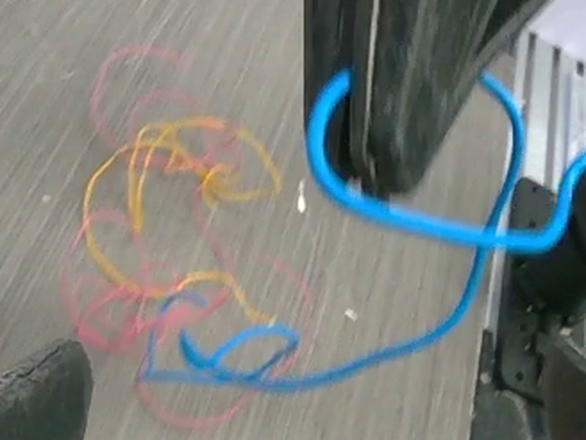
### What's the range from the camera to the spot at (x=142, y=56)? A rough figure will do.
about 0.54 m

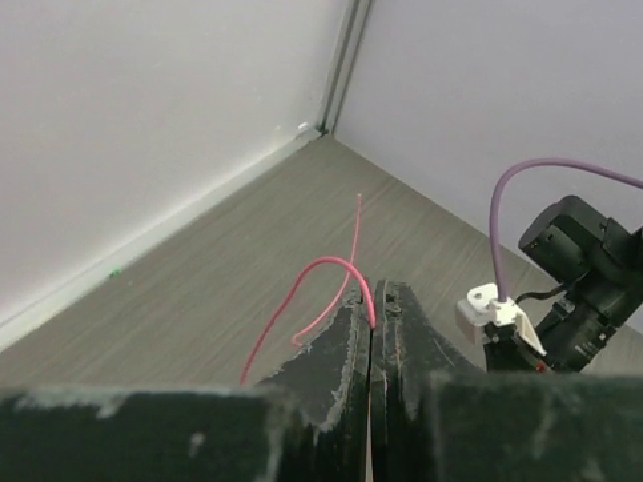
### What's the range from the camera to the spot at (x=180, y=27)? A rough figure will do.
about 0.61 m

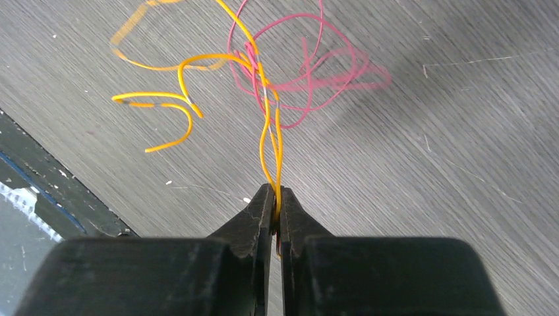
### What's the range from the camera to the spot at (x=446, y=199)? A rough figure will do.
about 0.20 m

